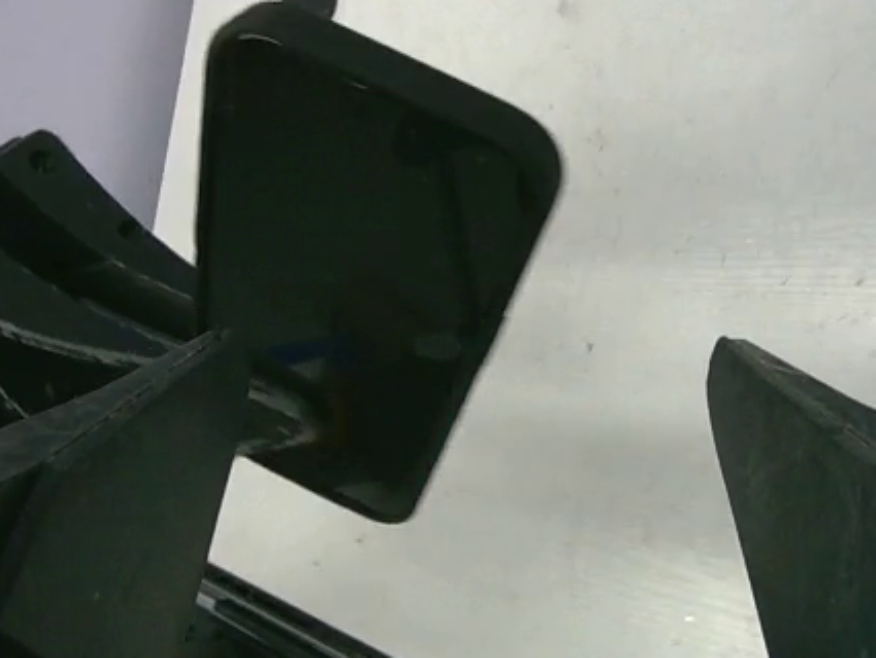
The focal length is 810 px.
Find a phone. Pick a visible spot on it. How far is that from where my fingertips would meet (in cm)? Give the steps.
Where the fingertips would meet: pixel (477, 350), depth ≈ 14.9 cm
Phone: pixel (377, 204), depth ≈ 16.7 cm
Ahead = object depth − fingertip depth = 16.7 − 14.9 = 1.8 cm
Right of the fingertips ≈ -2.1 cm
Down from the fingertips ≈ -2.8 cm
Distance = √(ahead² + right² + down²) = √(1.8² + (-2.1)² + (-2.8)²) = 3.9 cm
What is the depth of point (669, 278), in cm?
45.2
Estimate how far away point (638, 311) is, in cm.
46.0
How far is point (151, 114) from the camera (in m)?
0.864
